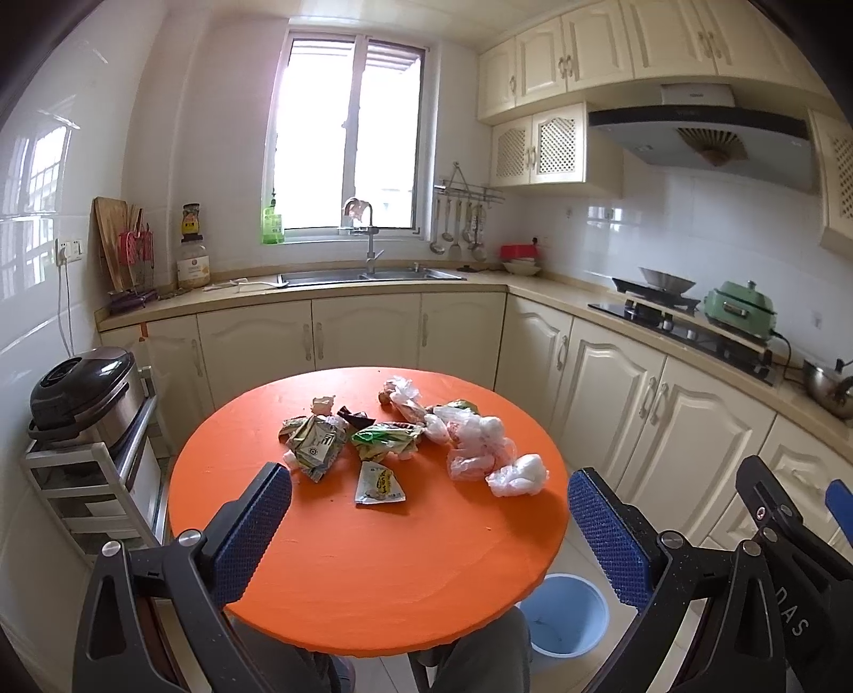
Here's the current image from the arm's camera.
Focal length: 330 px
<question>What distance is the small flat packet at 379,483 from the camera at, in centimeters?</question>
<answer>37.9 centimeters</answer>
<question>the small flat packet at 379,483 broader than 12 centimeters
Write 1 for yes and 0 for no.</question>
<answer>0</answer>
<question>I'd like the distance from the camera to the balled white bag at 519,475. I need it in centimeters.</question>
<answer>37.1 centimeters</answer>
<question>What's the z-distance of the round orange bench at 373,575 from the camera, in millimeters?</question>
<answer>270 millimeters</answer>
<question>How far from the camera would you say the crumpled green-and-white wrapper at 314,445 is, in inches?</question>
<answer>15.5 inches</answer>
